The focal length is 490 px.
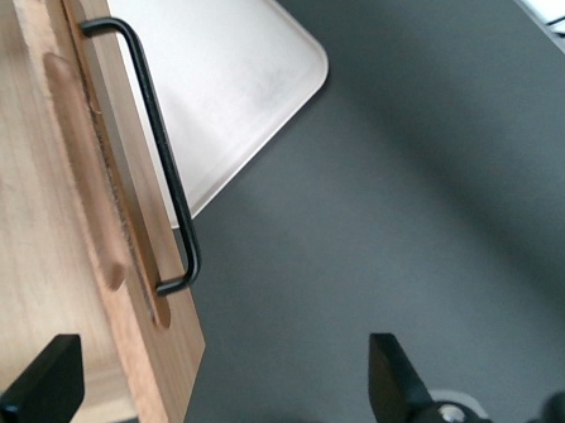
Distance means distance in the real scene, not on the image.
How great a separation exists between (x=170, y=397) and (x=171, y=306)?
67 mm

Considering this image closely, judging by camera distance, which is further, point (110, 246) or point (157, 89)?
point (157, 89)

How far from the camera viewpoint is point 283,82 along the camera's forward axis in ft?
1.730

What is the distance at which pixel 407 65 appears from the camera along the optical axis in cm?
52.7

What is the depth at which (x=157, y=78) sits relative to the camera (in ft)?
1.719

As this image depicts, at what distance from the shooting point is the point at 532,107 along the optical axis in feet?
1.761

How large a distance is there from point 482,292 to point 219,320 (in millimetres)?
298

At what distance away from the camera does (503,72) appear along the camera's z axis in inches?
20.89

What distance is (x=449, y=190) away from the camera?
54.9cm

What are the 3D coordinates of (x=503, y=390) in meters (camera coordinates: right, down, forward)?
(0.251, 0.204, 0.585)

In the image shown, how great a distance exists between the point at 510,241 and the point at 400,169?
0.147 m

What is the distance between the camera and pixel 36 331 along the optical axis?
1.137 feet

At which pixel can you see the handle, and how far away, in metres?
(163,157), 0.284 metres

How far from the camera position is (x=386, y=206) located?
1.805ft

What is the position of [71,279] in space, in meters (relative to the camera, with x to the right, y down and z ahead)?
(-0.151, 0.049, 0.343)

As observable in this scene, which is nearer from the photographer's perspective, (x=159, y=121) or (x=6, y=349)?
(x=159, y=121)

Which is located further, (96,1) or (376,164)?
(376,164)

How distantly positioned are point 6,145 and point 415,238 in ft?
1.369
